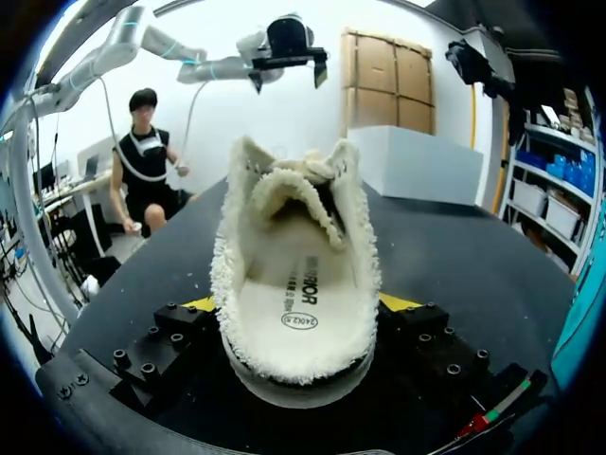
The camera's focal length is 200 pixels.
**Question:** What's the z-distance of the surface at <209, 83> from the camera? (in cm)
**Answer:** 123.8 cm

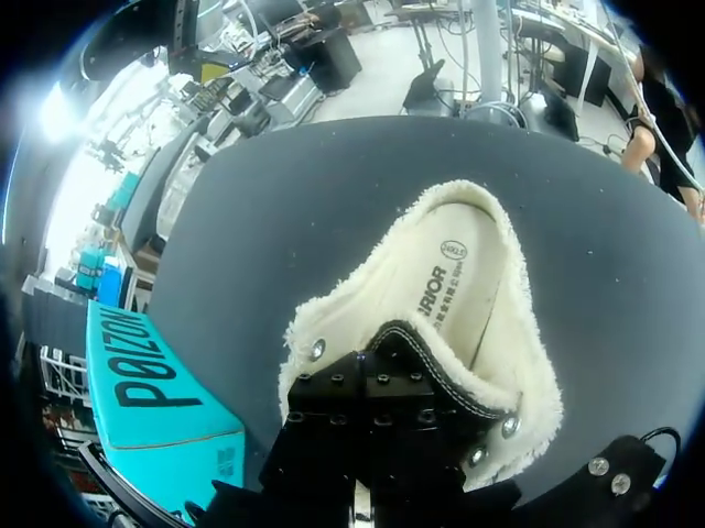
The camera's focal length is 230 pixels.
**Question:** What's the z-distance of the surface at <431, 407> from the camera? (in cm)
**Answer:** 6.8 cm

